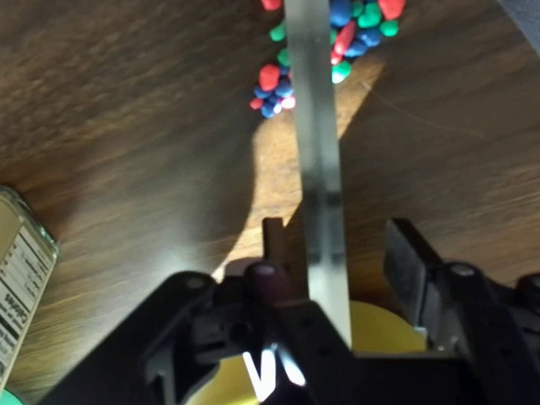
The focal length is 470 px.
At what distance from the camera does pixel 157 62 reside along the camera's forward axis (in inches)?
6.21

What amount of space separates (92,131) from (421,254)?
0.401ft

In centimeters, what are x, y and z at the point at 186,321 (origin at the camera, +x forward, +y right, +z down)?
(10.4, -1.9, 2.7)

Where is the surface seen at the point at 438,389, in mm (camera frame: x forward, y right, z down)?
(88, 31, 34)

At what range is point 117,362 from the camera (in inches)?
3.51

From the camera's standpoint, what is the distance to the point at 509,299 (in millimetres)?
122

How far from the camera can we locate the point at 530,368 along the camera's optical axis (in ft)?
0.278

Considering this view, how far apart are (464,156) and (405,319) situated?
3.89 inches

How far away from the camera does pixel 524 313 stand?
118mm

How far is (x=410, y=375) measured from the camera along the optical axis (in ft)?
0.302

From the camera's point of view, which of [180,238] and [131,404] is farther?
[180,238]

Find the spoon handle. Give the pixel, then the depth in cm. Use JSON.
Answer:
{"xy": [318, 124], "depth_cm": 13.7}

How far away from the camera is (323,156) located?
140 mm

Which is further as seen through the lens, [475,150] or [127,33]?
[475,150]

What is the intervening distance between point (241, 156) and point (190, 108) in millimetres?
28

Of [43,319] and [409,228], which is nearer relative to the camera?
[409,228]

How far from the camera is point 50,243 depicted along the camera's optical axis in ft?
0.655

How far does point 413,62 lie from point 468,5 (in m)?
0.023
